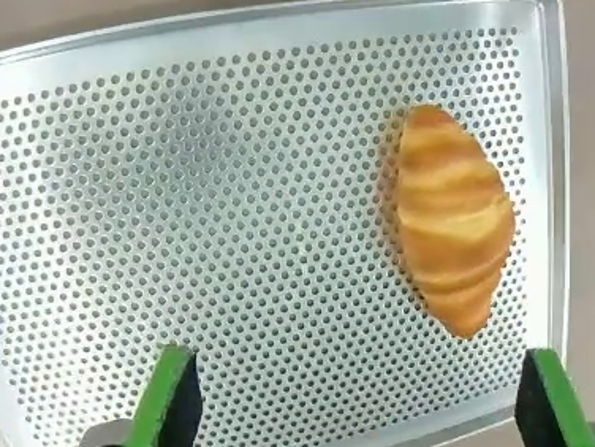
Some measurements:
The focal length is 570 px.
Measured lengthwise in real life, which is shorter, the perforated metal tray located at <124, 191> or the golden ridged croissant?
The golden ridged croissant
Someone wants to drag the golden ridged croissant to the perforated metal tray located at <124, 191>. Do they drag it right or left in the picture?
Left
